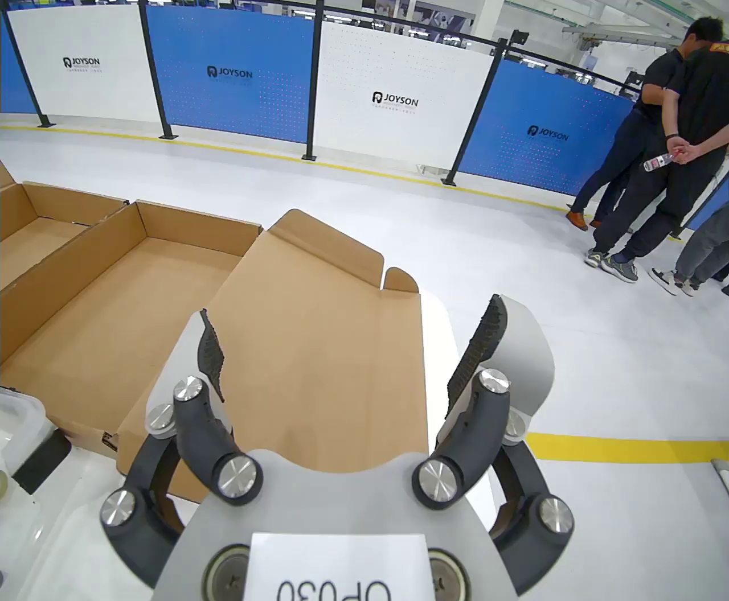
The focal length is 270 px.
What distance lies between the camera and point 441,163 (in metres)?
2.695

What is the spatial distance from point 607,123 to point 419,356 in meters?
3.206

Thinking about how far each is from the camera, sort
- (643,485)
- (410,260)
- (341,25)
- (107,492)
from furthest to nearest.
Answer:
(341,25)
(410,260)
(643,485)
(107,492)

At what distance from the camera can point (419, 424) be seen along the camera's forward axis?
0.296 meters

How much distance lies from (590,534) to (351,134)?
9.854ft

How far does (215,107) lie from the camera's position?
2369 mm

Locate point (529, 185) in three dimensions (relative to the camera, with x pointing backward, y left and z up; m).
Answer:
(-2.730, -1.723, 1.168)

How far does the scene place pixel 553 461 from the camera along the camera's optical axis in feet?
3.034

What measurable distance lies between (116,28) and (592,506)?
13.597ft

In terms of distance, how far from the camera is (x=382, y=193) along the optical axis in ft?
6.795

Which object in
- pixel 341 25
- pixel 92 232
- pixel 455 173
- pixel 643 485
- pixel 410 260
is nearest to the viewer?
pixel 92 232

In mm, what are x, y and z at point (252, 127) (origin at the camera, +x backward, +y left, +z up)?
(-2487, 1034, 1618)

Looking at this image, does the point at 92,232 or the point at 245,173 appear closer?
the point at 92,232

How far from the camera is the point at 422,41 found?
2002mm

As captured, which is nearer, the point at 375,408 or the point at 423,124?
the point at 375,408

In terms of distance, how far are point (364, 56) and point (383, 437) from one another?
2.791 m

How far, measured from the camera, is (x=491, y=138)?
8.083 feet

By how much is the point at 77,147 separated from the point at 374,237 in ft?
8.538

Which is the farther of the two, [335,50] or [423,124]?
[423,124]

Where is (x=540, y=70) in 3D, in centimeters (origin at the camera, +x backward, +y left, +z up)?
(-202.5, -143.3, 184.6)

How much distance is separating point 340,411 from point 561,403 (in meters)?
1.200

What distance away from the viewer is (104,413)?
0.252m

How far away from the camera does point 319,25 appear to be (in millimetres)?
1926
